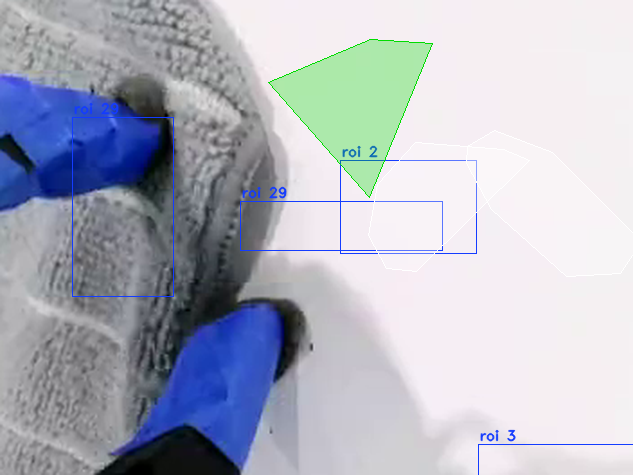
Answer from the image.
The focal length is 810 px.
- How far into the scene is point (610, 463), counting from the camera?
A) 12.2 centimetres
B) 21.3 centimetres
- A
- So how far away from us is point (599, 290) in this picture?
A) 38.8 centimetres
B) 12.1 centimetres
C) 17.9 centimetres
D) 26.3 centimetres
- B
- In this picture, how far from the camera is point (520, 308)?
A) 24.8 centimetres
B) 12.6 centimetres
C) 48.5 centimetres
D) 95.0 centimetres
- B
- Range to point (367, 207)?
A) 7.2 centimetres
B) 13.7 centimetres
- B
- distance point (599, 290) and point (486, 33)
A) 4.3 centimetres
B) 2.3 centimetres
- A
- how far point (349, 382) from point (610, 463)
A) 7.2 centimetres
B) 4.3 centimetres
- B
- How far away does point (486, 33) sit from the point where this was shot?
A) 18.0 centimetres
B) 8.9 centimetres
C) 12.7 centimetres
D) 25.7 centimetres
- C
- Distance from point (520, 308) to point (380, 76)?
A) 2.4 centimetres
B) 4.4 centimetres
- B
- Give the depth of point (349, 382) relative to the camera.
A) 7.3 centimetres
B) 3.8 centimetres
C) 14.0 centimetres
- C
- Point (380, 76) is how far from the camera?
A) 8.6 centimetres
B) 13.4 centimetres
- B
